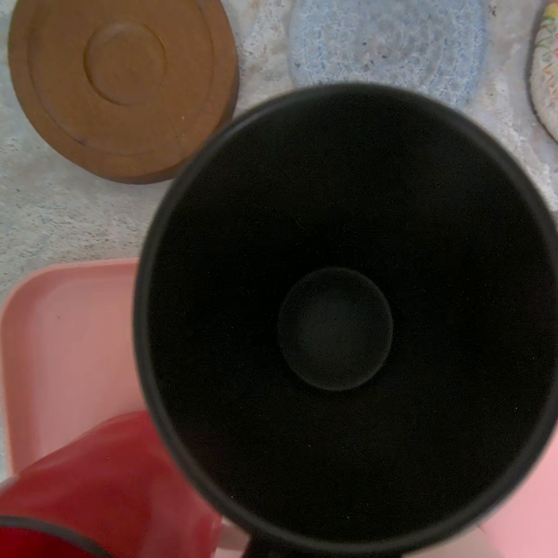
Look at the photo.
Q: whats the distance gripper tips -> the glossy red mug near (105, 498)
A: roughly 6.3 centimetres
